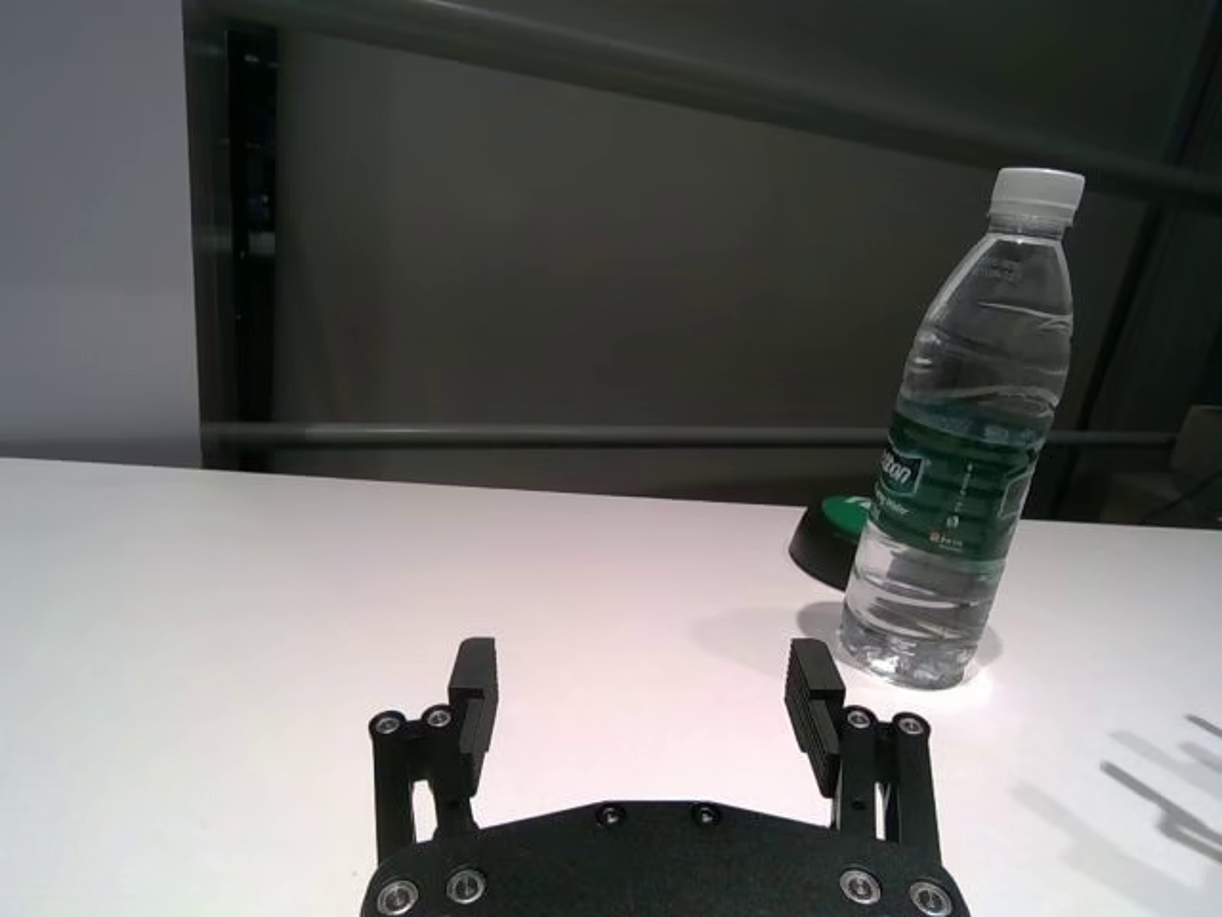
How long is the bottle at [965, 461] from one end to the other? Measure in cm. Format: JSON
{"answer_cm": 20.9}
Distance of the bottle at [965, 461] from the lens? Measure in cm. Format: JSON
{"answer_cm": 29.1}
